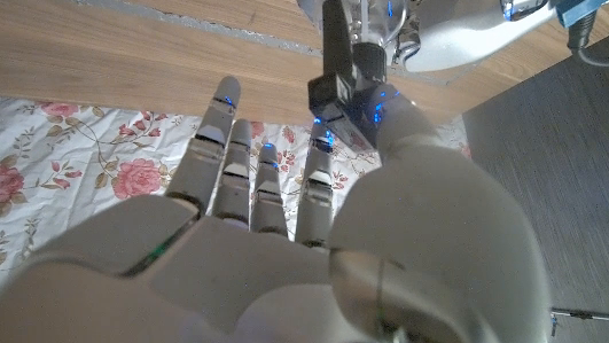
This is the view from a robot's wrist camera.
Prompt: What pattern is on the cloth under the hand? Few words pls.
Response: Floral print with roses

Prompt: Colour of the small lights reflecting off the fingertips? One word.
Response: Blue

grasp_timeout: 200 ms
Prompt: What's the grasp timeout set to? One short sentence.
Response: The grasp timeout is 200 ms.

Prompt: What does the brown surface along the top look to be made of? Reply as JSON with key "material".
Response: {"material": "wood"}

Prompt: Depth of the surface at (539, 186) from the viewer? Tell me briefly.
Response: Close to 1.557 m.

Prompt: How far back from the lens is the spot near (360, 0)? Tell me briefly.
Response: Looks like 0.174 m.

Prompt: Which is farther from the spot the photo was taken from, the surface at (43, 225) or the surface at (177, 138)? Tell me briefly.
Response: The farther one is the surface at (177, 138).

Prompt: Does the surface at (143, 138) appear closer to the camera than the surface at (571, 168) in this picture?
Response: Yes

